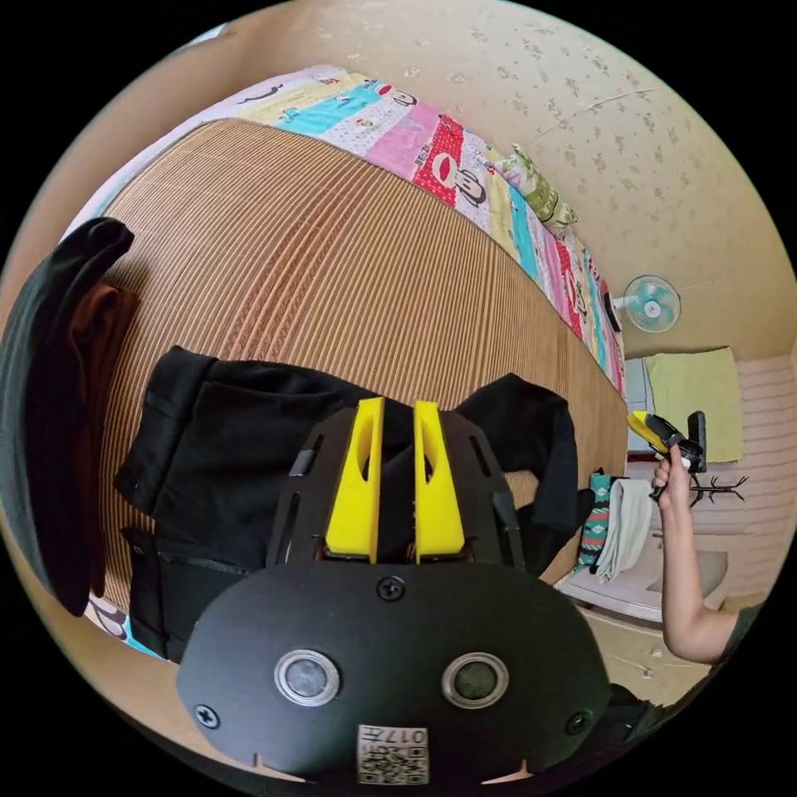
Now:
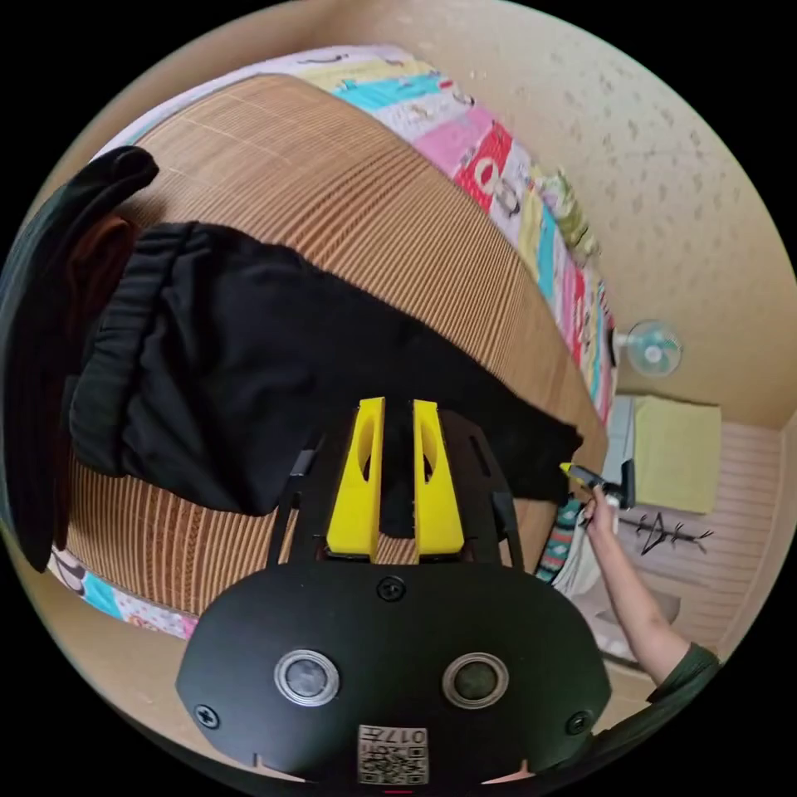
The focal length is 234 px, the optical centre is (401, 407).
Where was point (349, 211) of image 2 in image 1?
[319, 235]
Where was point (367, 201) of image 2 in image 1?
[334, 222]
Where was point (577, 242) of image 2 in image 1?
[551, 215]
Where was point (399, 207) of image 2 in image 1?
[367, 220]
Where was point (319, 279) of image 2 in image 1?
moved
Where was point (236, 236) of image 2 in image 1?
moved
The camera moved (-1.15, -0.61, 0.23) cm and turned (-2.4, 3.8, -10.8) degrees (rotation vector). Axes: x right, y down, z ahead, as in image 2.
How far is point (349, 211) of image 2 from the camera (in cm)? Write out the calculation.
Same point in image 1: (319, 235)
Lens distortion: too large to triangulate
Depth ≈ 20.9 cm
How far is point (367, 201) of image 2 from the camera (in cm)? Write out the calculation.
Same point in image 1: (334, 222)
Lens distortion: too large to triangulate
Depth ≈ 21.9 cm
